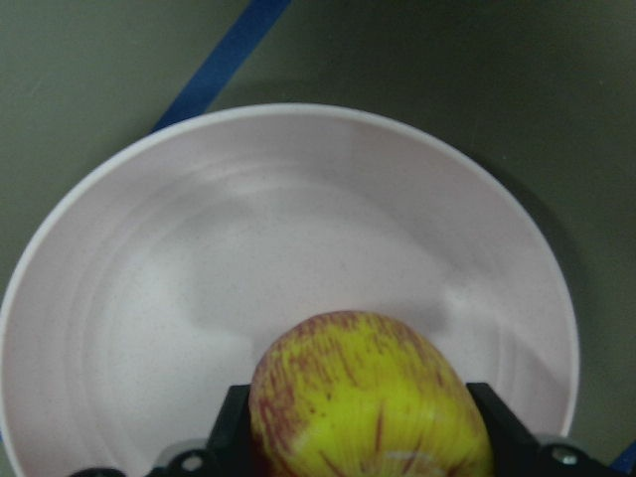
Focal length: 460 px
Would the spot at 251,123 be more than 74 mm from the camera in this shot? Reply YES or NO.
YES.
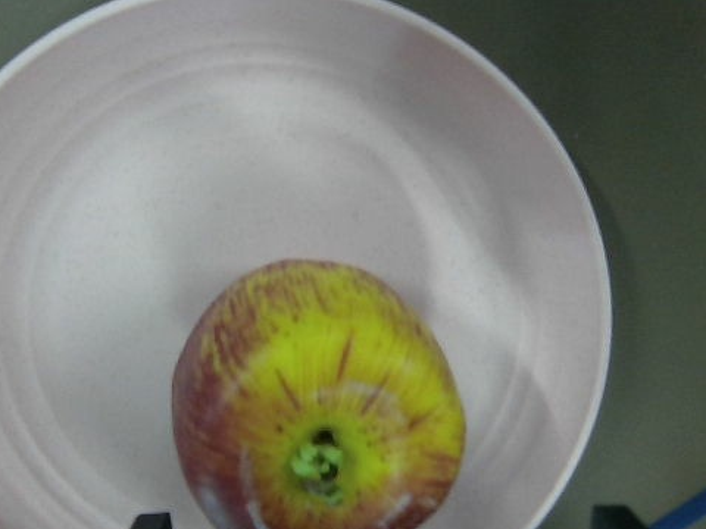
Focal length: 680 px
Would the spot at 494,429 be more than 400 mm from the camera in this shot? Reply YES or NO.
NO.
